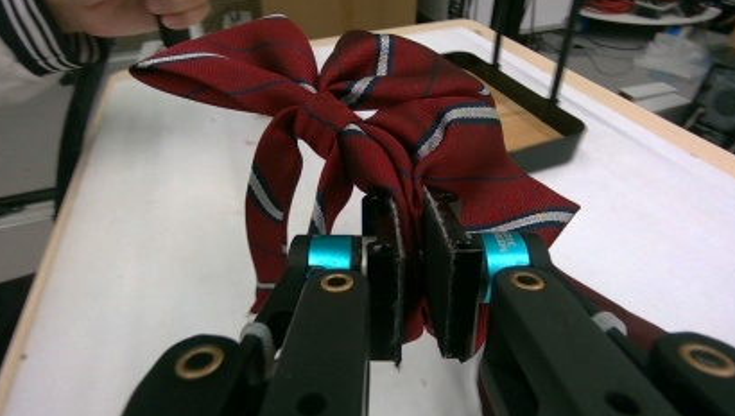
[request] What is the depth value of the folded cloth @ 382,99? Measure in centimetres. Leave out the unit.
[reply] 12.8
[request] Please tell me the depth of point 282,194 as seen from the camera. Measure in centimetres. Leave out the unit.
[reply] 13.1
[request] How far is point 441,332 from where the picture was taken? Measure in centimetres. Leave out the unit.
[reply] 8.3
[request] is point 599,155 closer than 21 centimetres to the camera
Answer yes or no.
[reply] no
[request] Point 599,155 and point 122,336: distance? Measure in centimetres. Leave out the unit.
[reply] 38.2
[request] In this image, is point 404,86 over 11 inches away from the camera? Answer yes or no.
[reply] no
